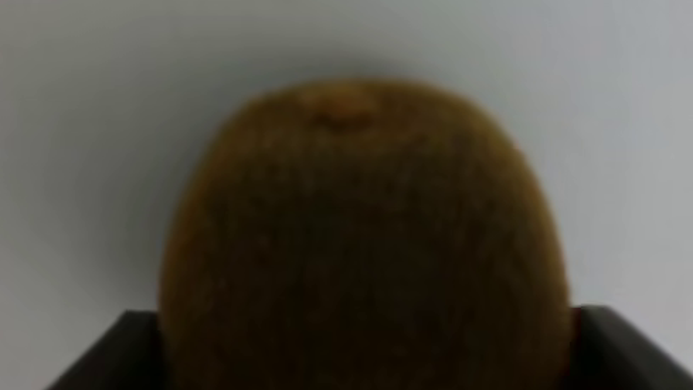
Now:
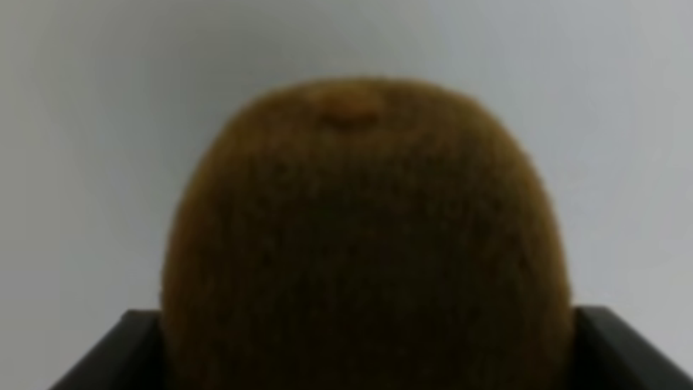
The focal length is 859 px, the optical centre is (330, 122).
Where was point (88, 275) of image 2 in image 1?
out of view
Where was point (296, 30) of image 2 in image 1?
[148, 58]
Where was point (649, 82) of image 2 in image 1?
[614, 106]
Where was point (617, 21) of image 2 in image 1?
[571, 30]
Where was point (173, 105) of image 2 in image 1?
out of view
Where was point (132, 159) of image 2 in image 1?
out of view
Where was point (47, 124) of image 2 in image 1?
out of view
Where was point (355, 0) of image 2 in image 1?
[224, 15]
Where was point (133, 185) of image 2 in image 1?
out of view
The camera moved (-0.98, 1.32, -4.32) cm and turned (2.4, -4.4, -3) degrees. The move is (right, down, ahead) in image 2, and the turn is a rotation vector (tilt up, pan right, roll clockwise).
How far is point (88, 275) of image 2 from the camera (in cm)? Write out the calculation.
Same point in image 1: out of view, so can't triangulate
Depth ≈ 19.8 cm
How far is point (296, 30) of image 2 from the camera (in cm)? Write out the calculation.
Same point in image 1: (148, 58)
Lens distortion: small
With the camera's turn undone = (148, 58) rotated by (-2.4, 4.4, 3) degrees = (219, 87)
Disparity in x = 219 - 296 = -77 px
Pixels from centre = 219 - 330 = -111 px
Depth = (focal length × move right - pixels from centre × move ahead) / disparity = (859 × (-0.98) - (-111) × (-4.32)) / (-77) = (-841.82 - 479.52) / (-77) = -1321.34 / (-77) = 17.2 cm
